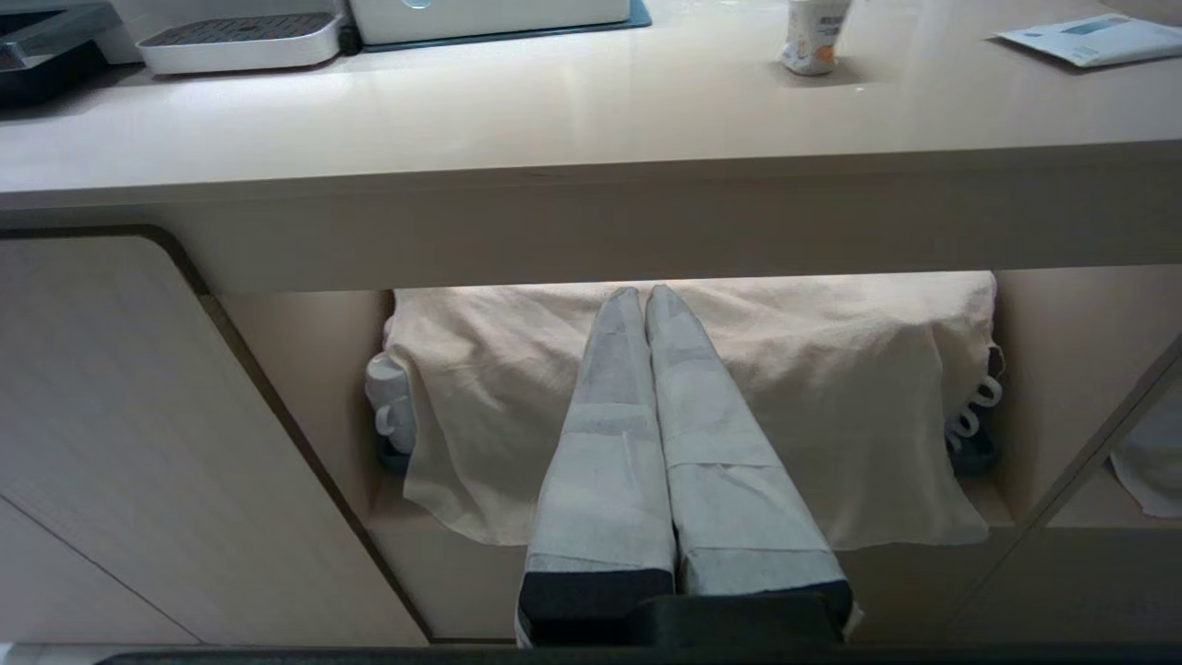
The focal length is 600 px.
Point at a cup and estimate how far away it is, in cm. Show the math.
Location: (812, 39)
Edge pixels: (786, 32), (837, 39)
Size in the image = √((837 - 786)² + (39 - 32)²) = 51 px
Actual size ≈ 4.0 cm
Distance from the camera = focal length × actual size / size in the image = 600 × 4.0 / 51 = 47.1 cm
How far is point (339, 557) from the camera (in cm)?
79.6
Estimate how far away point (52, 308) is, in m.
0.50
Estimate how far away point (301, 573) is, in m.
0.83
